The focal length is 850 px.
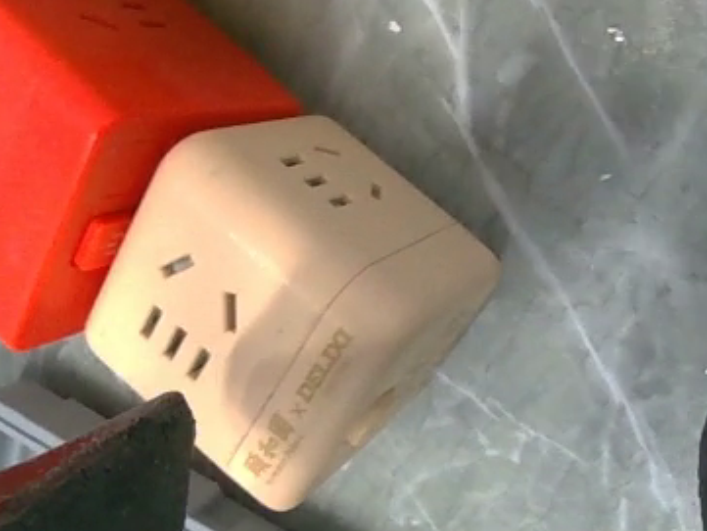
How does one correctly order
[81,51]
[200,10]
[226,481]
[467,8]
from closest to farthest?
1. [81,51]
2. [467,8]
3. [200,10]
4. [226,481]

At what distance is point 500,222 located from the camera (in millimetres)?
195

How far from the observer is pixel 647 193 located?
0.178 meters

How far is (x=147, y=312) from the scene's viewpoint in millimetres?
171

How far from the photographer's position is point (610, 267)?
7.32 inches

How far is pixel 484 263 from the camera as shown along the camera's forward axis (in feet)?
0.598

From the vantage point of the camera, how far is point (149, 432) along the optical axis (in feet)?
0.431

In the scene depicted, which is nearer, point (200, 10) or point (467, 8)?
point (467, 8)

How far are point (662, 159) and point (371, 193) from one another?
0.062m

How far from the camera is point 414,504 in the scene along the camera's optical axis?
228 millimetres

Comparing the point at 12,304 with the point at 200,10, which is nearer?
the point at 12,304

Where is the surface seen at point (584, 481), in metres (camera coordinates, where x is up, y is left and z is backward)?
(-0.054, -0.058, -0.203)

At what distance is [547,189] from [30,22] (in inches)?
4.19

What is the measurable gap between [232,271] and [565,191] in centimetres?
7.6

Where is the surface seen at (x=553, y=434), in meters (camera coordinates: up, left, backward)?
(-0.042, -0.050, -0.204)

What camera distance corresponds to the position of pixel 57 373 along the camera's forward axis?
0.887 feet

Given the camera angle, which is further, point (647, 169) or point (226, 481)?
point (226, 481)

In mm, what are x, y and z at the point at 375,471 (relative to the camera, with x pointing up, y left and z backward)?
(-56, -6, -230)

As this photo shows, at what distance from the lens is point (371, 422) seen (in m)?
0.166

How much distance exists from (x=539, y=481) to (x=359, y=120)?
0.328ft

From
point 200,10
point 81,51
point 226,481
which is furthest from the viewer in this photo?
point 226,481

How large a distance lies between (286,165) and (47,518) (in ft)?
0.296

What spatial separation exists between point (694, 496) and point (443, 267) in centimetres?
8.7
